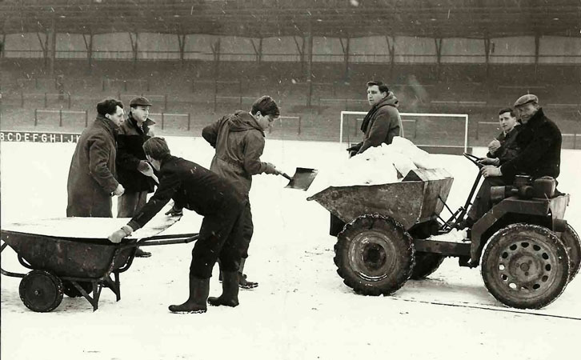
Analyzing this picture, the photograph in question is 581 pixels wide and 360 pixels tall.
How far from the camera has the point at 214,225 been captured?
207 inches

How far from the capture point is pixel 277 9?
2762 cm

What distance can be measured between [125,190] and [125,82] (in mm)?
24758

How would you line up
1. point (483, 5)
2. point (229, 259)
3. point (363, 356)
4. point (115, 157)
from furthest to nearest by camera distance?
point (483, 5) → point (115, 157) → point (229, 259) → point (363, 356)

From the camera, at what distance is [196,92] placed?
3081 centimetres

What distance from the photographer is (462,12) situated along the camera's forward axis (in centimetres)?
2714

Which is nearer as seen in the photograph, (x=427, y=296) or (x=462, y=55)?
(x=427, y=296)

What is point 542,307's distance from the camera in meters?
5.66

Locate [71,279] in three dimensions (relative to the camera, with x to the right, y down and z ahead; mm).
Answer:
(-1553, 707, 5152)

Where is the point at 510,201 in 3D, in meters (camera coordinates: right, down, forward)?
(1.76, 0.17, 5.79)

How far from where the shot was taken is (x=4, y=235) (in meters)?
5.13

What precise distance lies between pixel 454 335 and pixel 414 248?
1.25 m

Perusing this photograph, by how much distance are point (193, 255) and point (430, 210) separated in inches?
90.6

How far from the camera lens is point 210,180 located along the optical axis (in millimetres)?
5238

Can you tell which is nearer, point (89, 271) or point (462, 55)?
point (89, 271)

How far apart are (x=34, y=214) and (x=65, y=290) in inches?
190

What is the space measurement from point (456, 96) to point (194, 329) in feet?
85.4

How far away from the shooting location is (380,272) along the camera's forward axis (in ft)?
19.9

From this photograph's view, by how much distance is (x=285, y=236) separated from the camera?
9.22m

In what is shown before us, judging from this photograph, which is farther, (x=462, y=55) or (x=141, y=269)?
(x=462, y=55)

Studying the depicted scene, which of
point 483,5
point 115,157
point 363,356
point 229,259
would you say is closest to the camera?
point 363,356

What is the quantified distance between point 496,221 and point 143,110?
356cm

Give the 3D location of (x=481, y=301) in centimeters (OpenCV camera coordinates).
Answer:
(158, 100, 600)
